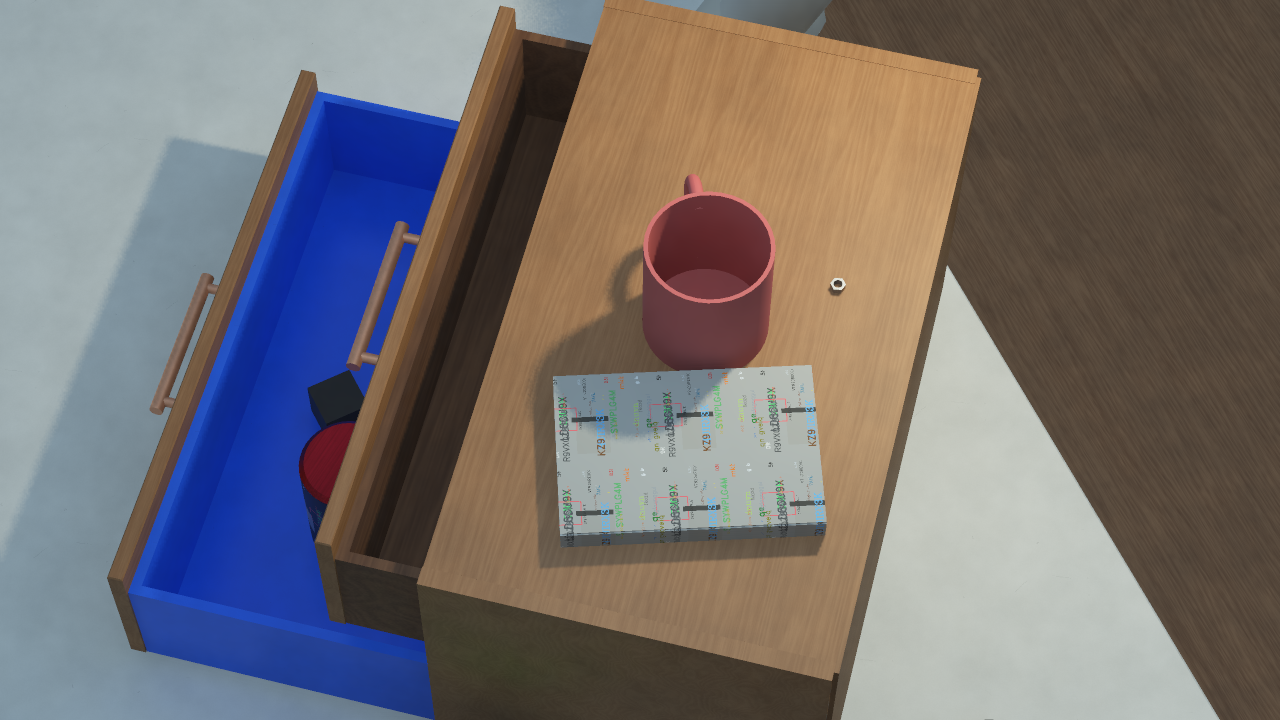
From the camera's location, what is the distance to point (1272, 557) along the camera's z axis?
10.317 ft

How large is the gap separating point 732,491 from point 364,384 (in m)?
0.484

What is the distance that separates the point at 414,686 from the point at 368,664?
4.0 cm

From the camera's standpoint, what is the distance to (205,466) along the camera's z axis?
227.1cm

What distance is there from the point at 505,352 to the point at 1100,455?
1.298m

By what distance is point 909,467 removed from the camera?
235.2cm

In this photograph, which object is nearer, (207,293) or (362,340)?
(362,340)

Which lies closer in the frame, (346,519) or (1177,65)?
(346,519)

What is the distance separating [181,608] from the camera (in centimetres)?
216.3

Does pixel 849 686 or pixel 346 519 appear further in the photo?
pixel 849 686

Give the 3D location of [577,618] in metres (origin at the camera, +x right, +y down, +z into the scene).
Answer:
(-0.042, 0.172, 1.955)

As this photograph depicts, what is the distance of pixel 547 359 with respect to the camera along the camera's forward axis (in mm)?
2055

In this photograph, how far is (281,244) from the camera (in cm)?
235.3

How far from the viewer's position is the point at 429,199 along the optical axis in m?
2.458

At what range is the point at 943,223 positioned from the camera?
2.115 meters

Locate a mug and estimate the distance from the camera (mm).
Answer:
(707, 266), 2086 mm

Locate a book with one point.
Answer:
[688, 456]

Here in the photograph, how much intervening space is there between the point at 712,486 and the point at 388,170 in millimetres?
587

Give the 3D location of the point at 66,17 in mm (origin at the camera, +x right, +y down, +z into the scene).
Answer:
(-502, -300, 2571)
